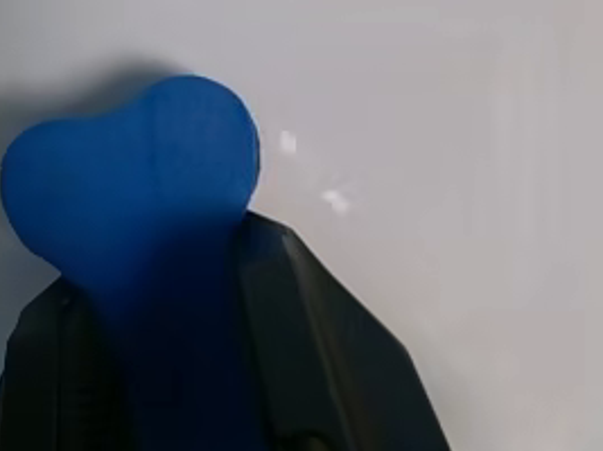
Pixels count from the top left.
| farthest of the surface at (x=186, y=192) and the surface at (x=301, y=384) | The surface at (x=186, y=192) |
| farthest of the surface at (x=488, y=346) and the eraser at (x=147, y=253) | The surface at (x=488, y=346) |
| farthest of the surface at (x=418, y=449) and the surface at (x=109, y=359) | The surface at (x=109, y=359) |
| the surface at (x=531, y=359) camera distance | 16 centimetres |
| distance from the surface at (x=186, y=192) to the surface at (x=109, y=359) | 3 centimetres |
| the surface at (x=168, y=48) depth (from camera) | 15 centimetres |
| the surface at (x=168, y=48) → the eraser at (x=147, y=253) length | 4 centimetres |
